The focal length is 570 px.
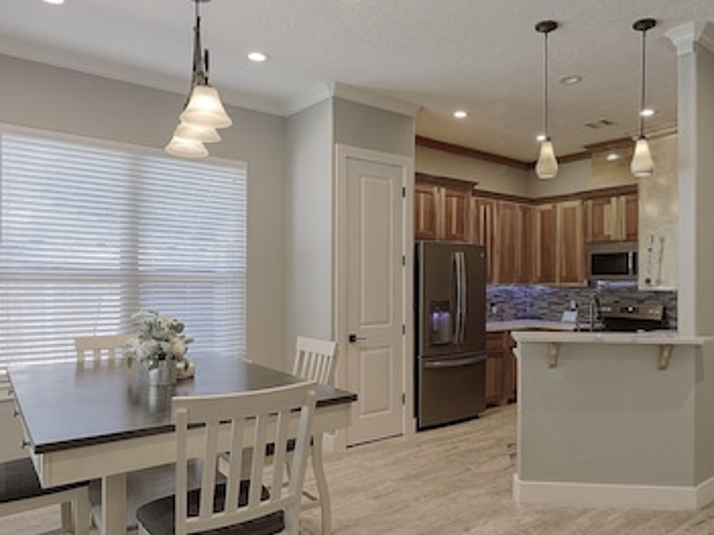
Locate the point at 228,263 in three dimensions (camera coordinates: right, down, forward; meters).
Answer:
(-1.03, -0.03, 4.94)

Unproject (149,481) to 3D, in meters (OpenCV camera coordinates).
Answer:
(-1.02, 1.08, 3.03)

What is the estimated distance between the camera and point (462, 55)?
152 inches

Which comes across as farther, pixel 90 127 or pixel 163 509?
pixel 90 127

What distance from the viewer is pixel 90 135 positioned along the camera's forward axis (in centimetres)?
437

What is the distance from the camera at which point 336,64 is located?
412 centimetres

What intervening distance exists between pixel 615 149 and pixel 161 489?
17.5 feet

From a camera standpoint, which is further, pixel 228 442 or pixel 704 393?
pixel 704 393

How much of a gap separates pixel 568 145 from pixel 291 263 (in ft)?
11.3

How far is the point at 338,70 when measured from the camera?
4.24 m

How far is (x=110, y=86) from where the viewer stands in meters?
4.44

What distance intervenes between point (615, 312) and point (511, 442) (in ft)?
7.16

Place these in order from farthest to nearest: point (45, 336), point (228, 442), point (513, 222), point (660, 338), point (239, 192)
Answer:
1. point (513, 222)
2. point (239, 192)
3. point (45, 336)
4. point (660, 338)
5. point (228, 442)

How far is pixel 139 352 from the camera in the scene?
282 cm

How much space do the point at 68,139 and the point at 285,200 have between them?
1.66m

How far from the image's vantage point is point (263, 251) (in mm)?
5094

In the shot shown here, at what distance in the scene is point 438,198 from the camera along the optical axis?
18.8 feet

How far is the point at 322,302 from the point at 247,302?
0.73 meters

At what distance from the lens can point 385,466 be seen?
4183 millimetres

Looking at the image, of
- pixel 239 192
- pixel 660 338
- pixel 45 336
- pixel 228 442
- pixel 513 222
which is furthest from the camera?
pixel 513 222

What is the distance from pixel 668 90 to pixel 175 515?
14.5 feet

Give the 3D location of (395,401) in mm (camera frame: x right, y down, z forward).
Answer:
(357, 1163, 4936)

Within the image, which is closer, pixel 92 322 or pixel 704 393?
pixel 704 393
